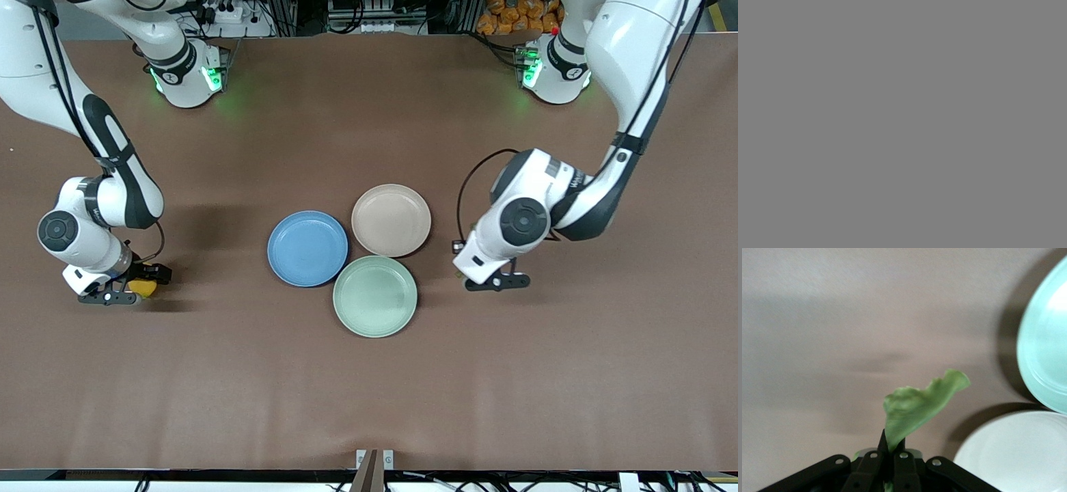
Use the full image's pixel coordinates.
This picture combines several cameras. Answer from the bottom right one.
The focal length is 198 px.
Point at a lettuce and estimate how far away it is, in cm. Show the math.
Pixel: (917, 408)
Endpoints: (885, 427), (954, 369)
Apparent size = √((954 − 885)² + (427 − 369)²) = 90 px
Physical size ≈ 6.7 cm
Distance from the camera = focal length × physical size ÷ apparent size = 198 × 6.7 ÷ 90 = 14.7 cm
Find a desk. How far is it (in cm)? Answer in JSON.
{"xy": [843, 324], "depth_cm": 23.1}
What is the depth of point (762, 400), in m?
0.273
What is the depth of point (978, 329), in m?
0.226
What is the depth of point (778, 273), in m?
0.215
